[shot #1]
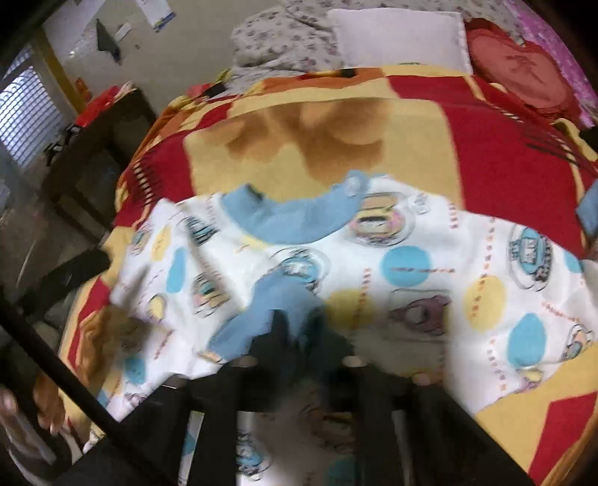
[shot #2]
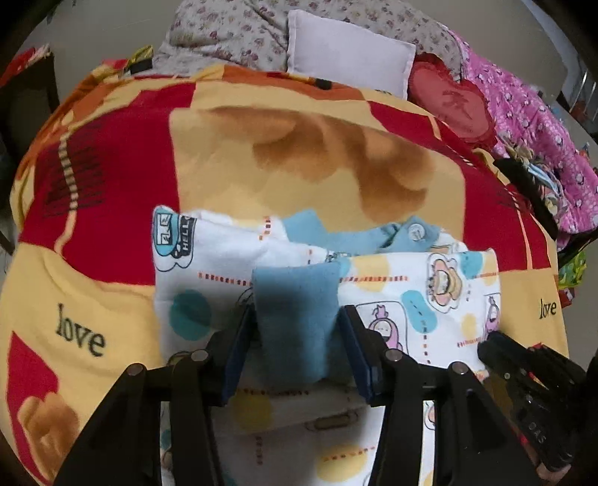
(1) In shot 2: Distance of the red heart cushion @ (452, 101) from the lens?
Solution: 50.0 cm.
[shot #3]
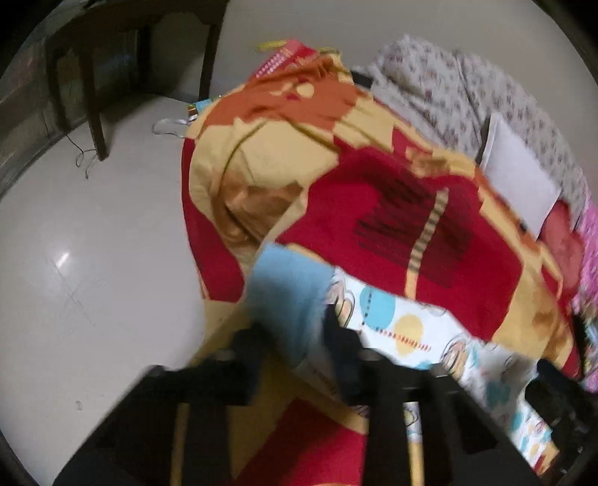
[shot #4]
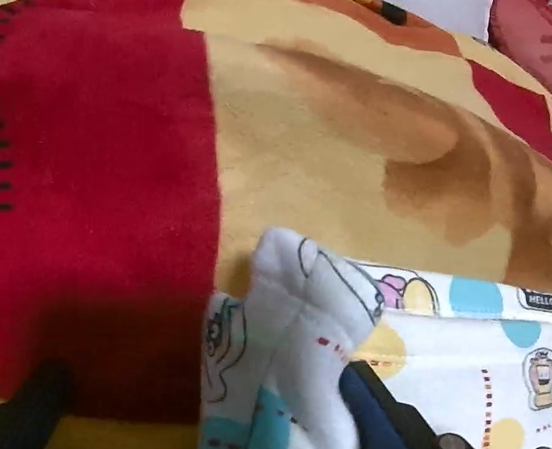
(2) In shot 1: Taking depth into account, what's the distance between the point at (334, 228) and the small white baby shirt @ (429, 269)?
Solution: Roughly 6.3 cm in a straight line.
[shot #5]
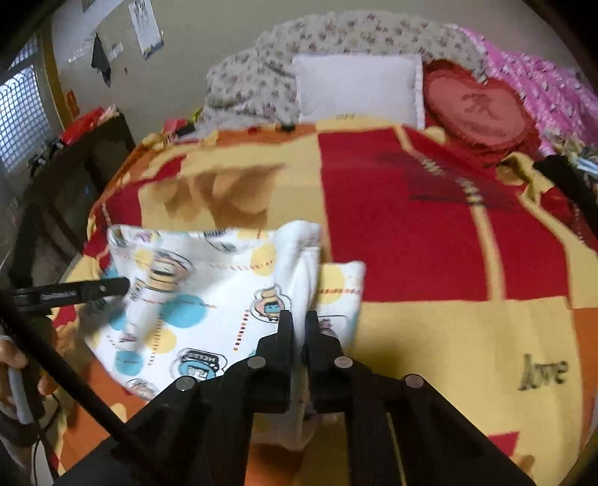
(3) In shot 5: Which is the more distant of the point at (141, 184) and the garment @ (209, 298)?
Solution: The point at (141, 184) is further away.
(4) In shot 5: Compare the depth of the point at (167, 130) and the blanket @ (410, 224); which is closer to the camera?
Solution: Looks like the blanket @ (410, 224).
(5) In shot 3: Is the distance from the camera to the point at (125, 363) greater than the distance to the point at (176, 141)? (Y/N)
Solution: N
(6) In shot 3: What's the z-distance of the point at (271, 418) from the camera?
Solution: It's 9.9 cm away.
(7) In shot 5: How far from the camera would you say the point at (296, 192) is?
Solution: It's 18.5 cm away.
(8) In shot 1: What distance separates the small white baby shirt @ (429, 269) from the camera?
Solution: Around 11.3 cm.
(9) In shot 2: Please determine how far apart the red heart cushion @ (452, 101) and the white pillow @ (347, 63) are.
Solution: I get 38.1 cm.
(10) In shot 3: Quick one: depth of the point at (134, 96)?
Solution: About 113.5 cm from the camera.
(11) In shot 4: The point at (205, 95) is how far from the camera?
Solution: About 11.6 cm.
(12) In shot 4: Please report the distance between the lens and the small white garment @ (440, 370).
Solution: I'd estimate 11.2 cm.
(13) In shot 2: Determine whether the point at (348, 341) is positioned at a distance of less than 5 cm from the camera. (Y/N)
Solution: N
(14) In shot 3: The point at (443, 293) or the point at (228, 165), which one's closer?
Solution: Should be the point at (443, 293).
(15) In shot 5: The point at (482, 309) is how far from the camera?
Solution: That's 11.8 cm.
